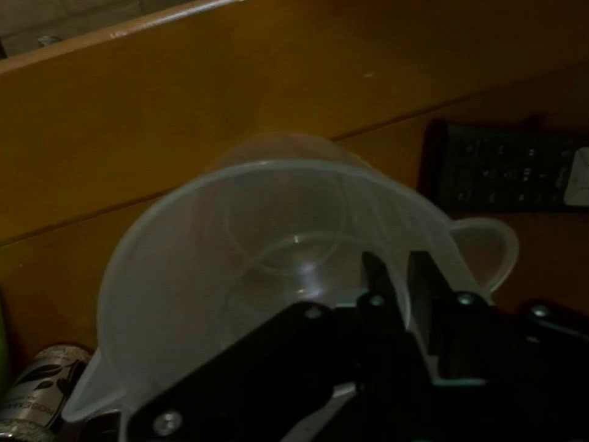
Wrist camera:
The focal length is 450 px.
> How far does the camera sit from the spot at pixel (299,85) in centimeters? Use a full sentence.
The spot at pixel (299,85) has a depth from the camera of 24.0 cm.
> How far does the camera sit from the spot at pixel (100,172) in centimeters? Use a full sentence.
The spot at pixel (100,172) has a depth from the camera of 24.9 cm.
> How far does the camera sit from the spot at pixel (3,269) in centimeters? Use a full sentence.
The spot at pixel (3,269) has a depth from the camera of 26.4 cm.
> How far does the camera sit from the spot at pixel (517,112) in centimeters? Use a full sentence.
The spot at pixel (517,112) has a depth from the camera of 25.5 cm.
